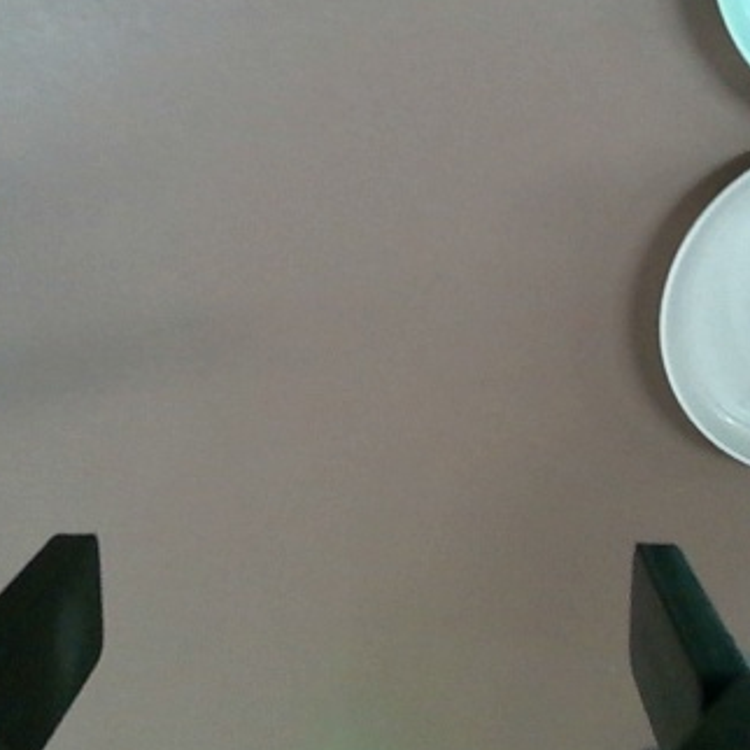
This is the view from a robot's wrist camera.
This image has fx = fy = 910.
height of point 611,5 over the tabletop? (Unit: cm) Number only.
0.0
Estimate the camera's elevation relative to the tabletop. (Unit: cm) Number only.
47.2
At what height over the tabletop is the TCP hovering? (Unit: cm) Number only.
33.4
